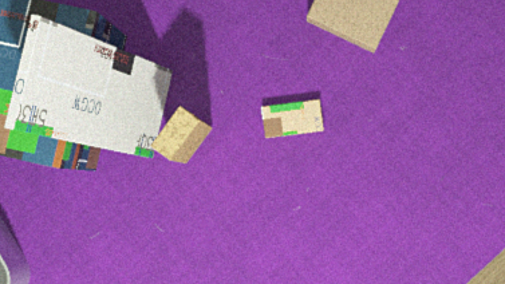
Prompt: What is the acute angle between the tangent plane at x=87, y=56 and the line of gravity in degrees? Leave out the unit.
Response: 18

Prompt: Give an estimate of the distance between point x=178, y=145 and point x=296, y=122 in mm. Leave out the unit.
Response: 130

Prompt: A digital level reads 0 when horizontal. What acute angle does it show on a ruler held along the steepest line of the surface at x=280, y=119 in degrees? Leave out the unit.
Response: 0

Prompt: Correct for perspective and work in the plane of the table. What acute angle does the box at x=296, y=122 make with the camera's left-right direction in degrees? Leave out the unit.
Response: 7

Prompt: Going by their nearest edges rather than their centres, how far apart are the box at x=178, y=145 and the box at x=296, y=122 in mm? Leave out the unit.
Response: 45

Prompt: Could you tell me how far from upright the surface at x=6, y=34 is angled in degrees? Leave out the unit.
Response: 90

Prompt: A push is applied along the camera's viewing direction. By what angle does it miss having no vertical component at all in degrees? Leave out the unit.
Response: 86

